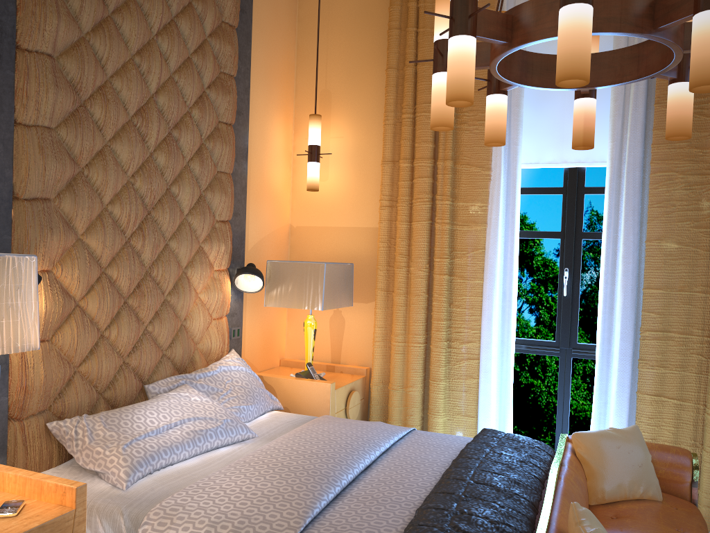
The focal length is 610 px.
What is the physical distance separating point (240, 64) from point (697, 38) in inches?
111

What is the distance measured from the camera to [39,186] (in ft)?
8.12

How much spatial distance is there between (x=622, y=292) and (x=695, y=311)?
40 cm

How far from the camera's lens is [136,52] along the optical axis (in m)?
2.99

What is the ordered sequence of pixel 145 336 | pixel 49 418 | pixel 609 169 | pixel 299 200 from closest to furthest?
pixel 49 418 < pixel 145 336 < pixel 609 169 < pixel 299 200

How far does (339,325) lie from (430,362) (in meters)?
0.80

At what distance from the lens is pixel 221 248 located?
3.65 metres

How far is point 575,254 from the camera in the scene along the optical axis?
4135 millimetres

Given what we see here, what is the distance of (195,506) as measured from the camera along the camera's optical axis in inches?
86.3

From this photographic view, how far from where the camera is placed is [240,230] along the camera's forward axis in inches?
154

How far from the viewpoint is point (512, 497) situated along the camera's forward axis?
2286mm

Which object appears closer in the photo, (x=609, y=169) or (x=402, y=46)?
(x=609, y=169)

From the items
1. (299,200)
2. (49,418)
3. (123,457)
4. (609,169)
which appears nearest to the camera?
(123,457)

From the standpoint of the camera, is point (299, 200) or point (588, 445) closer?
point (588, 445)

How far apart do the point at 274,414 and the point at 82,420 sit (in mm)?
1230

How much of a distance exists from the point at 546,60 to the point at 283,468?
190 cm

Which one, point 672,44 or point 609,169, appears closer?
point 672,44

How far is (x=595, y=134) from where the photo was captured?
405 centimetres

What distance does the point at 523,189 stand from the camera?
4.25 m

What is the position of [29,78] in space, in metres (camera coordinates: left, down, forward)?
(1.28, -0.79, 2.42)

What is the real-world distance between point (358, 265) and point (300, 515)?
98.9 inches

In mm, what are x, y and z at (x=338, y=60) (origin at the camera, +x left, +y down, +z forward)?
(119, -1594, 4486)

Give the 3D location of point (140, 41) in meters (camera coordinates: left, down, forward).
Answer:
(1.04, -1.15, 2.97)
